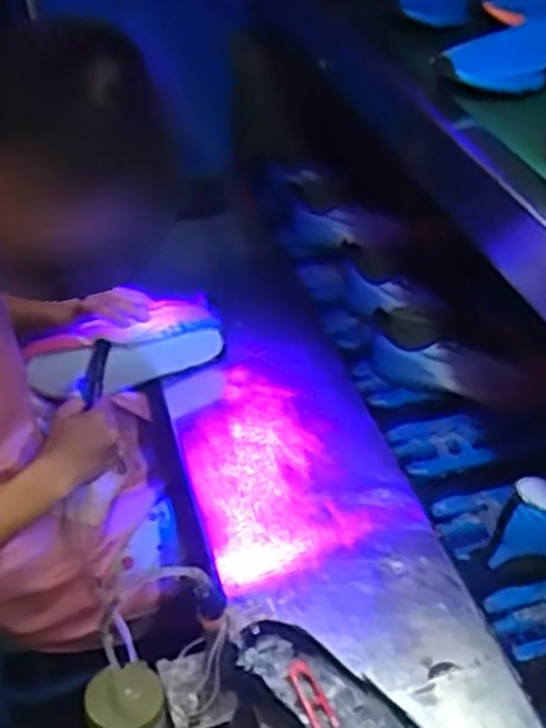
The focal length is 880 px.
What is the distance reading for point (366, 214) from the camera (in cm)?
151.3

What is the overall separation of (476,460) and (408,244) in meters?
0.518

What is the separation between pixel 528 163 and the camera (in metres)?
0.780

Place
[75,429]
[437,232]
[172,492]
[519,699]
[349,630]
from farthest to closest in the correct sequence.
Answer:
[437,232] > [172,492] > [75,429] > [349,630] > [519,699]

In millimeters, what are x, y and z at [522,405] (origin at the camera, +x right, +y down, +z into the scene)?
(328, 56, 1129)

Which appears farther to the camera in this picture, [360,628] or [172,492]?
[172,492]

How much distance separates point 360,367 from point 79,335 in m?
0.393

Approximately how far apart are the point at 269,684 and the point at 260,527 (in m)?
0.247

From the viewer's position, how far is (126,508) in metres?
1.170

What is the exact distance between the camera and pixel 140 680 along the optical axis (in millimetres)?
872

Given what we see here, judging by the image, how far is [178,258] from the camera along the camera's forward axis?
5.184 ft

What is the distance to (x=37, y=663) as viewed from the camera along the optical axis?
124.0 cm

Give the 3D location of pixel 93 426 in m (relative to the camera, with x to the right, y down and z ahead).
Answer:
(-0.208, 0.075, 1.036)

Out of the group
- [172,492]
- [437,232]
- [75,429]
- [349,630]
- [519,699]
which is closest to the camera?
[519,699]

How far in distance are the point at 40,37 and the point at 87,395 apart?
399 mm

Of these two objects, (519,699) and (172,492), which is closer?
(519,699)

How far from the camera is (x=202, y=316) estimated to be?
1.189 m

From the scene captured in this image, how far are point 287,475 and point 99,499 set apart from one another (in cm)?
27.4

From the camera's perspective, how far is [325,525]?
0.990 metres

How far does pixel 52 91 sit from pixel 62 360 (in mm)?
368

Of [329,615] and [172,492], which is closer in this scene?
[329,615]

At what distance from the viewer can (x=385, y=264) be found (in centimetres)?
154.2

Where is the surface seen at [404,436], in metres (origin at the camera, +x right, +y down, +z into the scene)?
(0.174, 0.097, 1.148)
